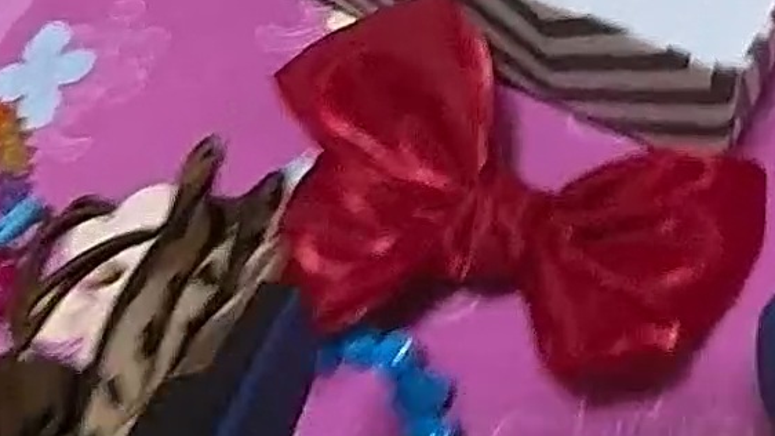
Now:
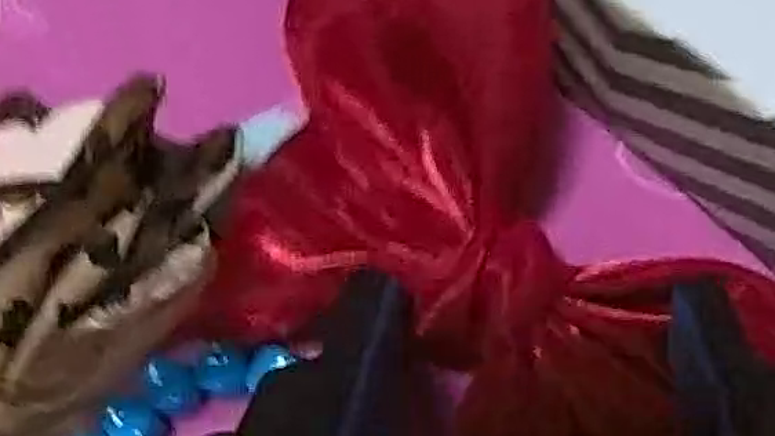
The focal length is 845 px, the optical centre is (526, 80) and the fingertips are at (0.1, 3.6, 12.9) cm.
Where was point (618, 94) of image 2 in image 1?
[553, 72]
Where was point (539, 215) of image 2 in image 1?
[513, 166]
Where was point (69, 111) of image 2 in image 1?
[133, 197]
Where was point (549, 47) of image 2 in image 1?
[494, 55]
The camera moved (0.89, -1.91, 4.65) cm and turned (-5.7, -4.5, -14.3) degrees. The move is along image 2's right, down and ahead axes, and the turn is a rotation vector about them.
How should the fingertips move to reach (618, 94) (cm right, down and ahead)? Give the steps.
Match in image 1: (553, 72)
Lens distortion: small
Without the rotation = (553, 72) rotated by (5.7, 4.5, 14.3) degrees = (631, 3)
Disparity in y = 3 − 94 = -91 px
Pixels from centre = 3 − 80 = -77 px
Depth = (focal length × move down − pixels from centre × move ahead) ÷ disparity = (845 × (-1.91) − (-77) × 4.65) ÷ (-91) = (-1613.95 − (-358.05)) ÷ (-91) = -1255.9 ÷ (-91) = 13.8 cm
Right of the camera = (x − centre x) × depth ÷ focal length = (618 − 526) × 13.8 ÷ 845 = 1.5 cm
Down from the camera = (y − centre y) × depth ÷ focal length = (94 − 80) × 13.8 ÷ 845 = 0.2 cm
From the fingertips = (right, down, depth) − fingertips = (1.5, 0.2, 13.8) − (0.1, 3.6, 12.9) = (1.4, -3.4, 0.9) cm
Would closing now pinch that exact spot? no
